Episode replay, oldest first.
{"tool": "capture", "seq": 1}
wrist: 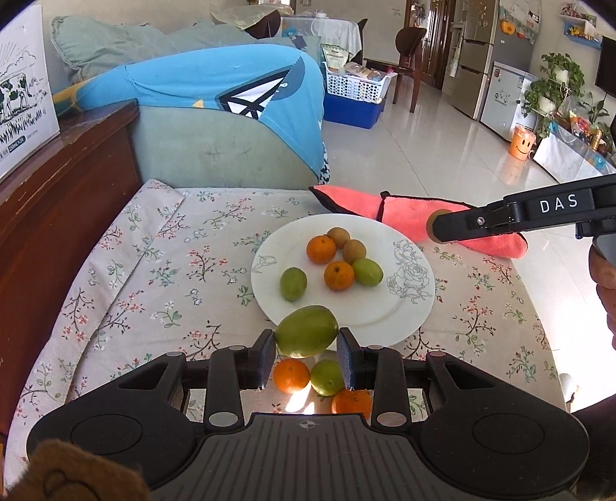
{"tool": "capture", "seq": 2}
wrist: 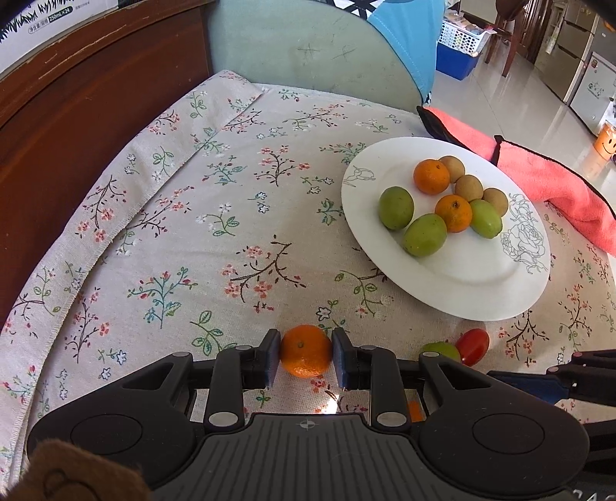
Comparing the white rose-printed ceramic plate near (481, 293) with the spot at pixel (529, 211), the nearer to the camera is the white rose-printed ceramic plate near (481, 293).
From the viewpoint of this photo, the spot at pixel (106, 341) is 6.6 inches away.
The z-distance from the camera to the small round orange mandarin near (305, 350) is 5.5 inches.
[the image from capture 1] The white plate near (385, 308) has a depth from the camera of 11.5 inches.
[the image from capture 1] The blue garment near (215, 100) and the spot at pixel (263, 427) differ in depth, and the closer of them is the spot at pixel (263, 427).
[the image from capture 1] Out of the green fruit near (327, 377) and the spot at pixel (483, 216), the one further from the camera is the green fruit near (327, 377).
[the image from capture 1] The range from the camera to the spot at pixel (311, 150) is 16.9 inches.
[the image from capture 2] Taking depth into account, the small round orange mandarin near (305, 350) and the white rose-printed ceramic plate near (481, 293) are 5.4 inches apart.
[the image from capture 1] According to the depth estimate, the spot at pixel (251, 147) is 16.5 inches from the camera.
